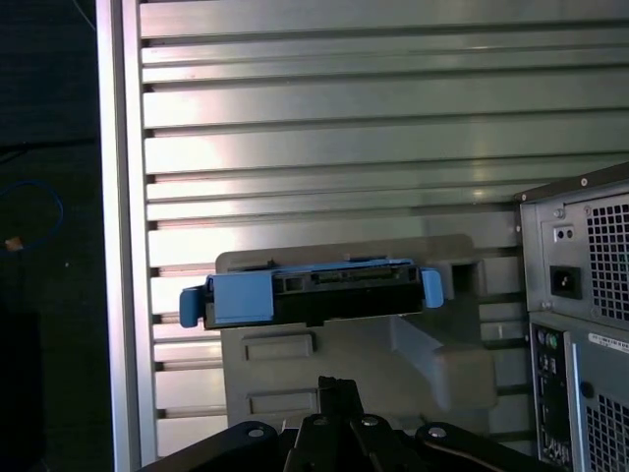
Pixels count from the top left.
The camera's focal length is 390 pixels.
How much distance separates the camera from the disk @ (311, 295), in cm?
17.6 centimeters

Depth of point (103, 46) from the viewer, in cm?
33.4 centimeters

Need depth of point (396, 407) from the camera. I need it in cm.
32.3 centimeters

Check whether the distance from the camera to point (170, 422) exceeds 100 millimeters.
yes

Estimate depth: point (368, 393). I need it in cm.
32.3 centimeters

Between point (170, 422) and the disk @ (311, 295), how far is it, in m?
0.231 meters

